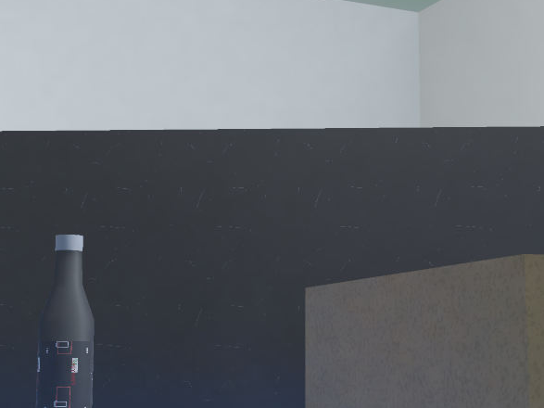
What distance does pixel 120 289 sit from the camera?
143.8 cm

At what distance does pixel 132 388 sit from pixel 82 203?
0.945 feet

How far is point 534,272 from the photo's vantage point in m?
0.60

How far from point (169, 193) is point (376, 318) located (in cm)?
70.5

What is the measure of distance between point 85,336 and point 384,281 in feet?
1.28

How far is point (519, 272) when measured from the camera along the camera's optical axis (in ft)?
1.97

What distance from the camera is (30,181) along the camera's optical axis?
1.47 meters

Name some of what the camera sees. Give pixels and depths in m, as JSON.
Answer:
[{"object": "bottle", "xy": [65, 350], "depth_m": 1.023}]

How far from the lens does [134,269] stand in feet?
4.73

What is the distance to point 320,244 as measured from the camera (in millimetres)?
1436

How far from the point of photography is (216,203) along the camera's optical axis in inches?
57.12

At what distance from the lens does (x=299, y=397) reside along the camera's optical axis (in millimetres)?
1406

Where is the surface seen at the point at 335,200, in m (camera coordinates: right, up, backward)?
(0.095, 0.005, -1.445)

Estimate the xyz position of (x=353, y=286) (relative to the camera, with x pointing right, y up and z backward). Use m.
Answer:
(0.072, -0.073, -0.853)
